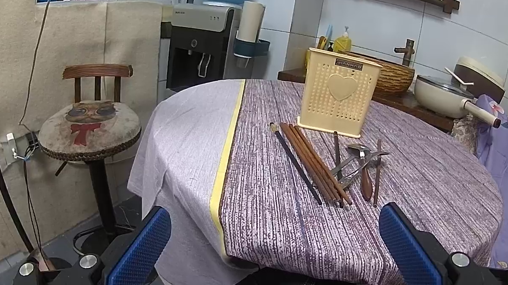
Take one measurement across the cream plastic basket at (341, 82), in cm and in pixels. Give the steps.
Actual span: about 13.2 cm
Edge pixels: (304, 86), (370, 99)
Span in the image = sqrt((370 - 304)^2 + (99 - 86)^2) = 67 px
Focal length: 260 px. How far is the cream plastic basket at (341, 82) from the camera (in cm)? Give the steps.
Depth = focal length * actual span / span in the image = 260 * 13.2 / 67 = 51.2 cm
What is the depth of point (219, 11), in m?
0.934
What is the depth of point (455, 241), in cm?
24.4
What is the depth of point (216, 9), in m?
0.937
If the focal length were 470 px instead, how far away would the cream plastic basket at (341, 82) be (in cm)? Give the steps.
Depth = focal length * actual span / span in the image = 470 * 13.2 / 67 = 92.6 cm
